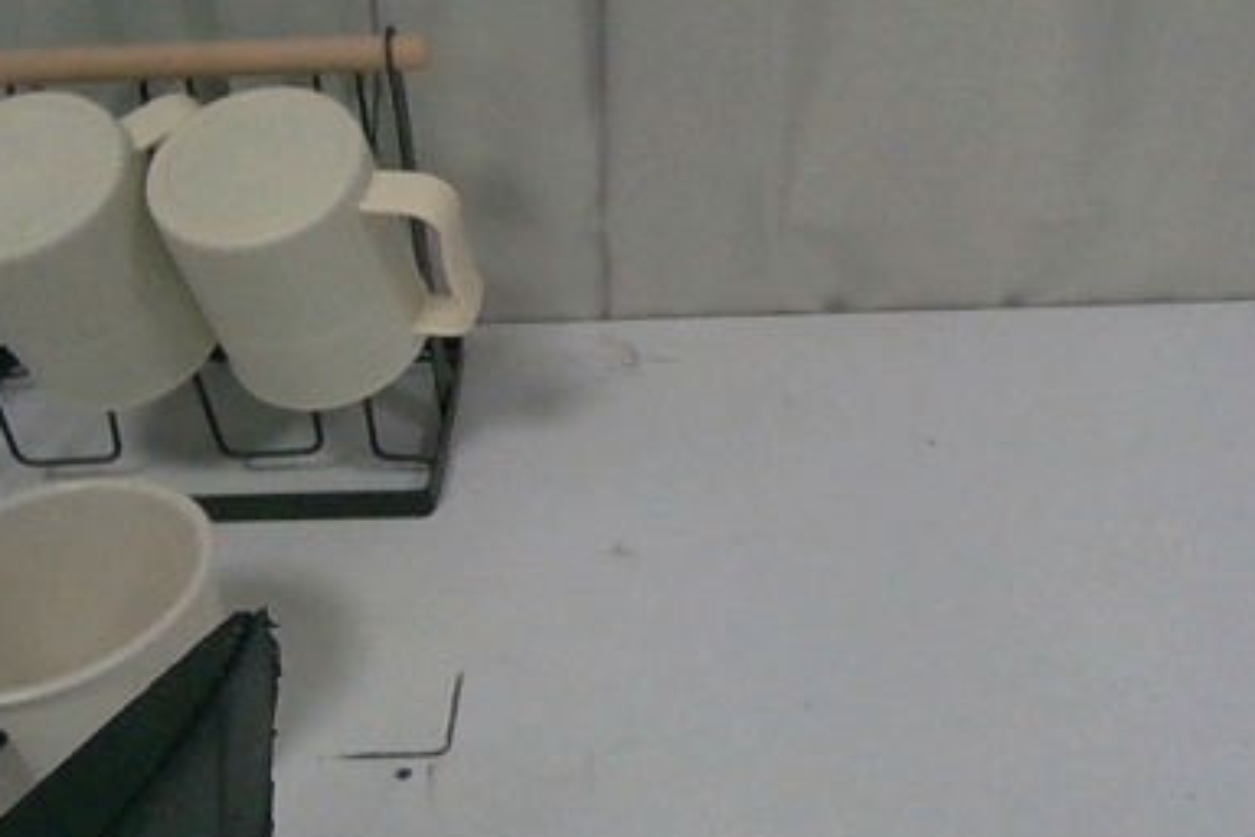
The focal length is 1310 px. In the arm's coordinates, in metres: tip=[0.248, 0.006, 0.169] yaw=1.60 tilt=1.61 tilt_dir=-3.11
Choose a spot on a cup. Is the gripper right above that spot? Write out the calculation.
Cup: at (44, 590)
Spot straight below the gripper: below the image
Gap right in the image ≈ -0.205 m
Gap up in the image ≈ 0.241 m
Image right, in the arm's axes = (cos(yaw), sin(yaw)) = (cos(1.60), sin(1.60)) = (-0.029, 1.000)
Image up, in the arm's axes = (-sin(yaw), cos(yaw)) = (-1.000, -0.029)
Move = gap right × image right + gap up × image up = -0.205 × (-0.029, 1.000) + 0.241 × (-1.000, -0.029) = (-0.235, -0.212) m
New position = tip + move = (0.248, 0.006) + (-0.235, -0.212) = (0.013, -0.206) m
Length of the move = √((-0.235)² + (-0.212)²) = 0.316 m
Lined up (within 0.02 m)? 0.316 ≥ 0.02, so no
